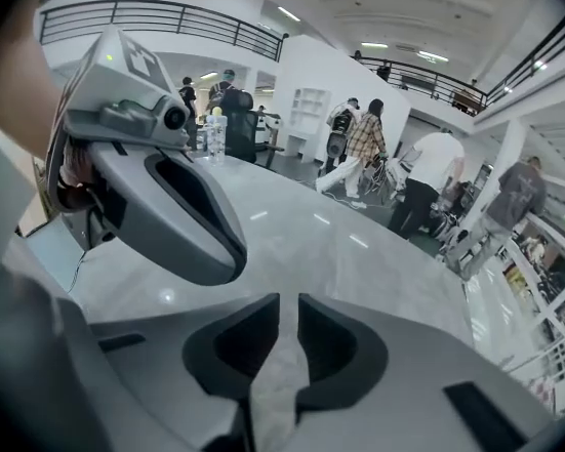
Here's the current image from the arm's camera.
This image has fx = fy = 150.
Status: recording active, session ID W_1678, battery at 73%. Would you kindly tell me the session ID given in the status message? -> The session ID is W_1678.
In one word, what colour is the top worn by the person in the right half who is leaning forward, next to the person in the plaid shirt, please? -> White.
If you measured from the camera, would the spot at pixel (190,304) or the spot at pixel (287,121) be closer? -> The spot at pixel (190,304).
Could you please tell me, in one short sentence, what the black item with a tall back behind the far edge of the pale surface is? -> It is an office chair.
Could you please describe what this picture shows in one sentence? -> A wide-angle view from a gripper shows a glossy pale surface with another grey handheld device on the left, while several people stand and walk in a bright indoor hall with railed upper balconies.
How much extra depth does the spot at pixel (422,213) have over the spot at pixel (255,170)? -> 27.4 inches.
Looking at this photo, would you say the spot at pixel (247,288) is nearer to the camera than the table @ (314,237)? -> Yes.
